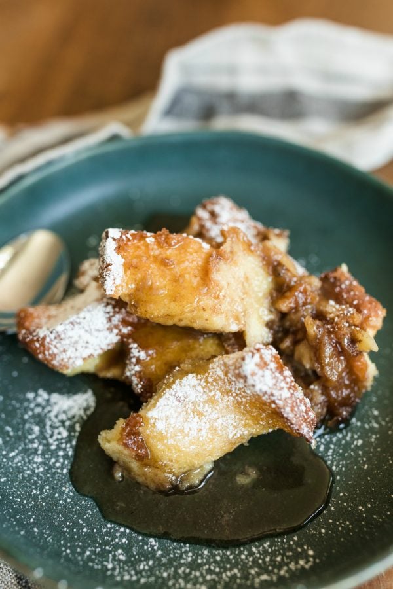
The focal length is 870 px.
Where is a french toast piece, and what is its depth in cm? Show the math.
Position in the image: (207, 417)
Opposite edges: (112, 458), (293, 379)
Size in pixels = sqrt((293 - 112)**2 + (458 - 379)**2) = 197 px
Real size ~ 9.3 cm
Depth = focal length * real size / size in pixels = 870 * 9.3 / 197 = 41.1 cm
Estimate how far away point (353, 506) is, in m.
0.41
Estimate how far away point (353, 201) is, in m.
0.56
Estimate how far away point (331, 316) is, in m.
0.44
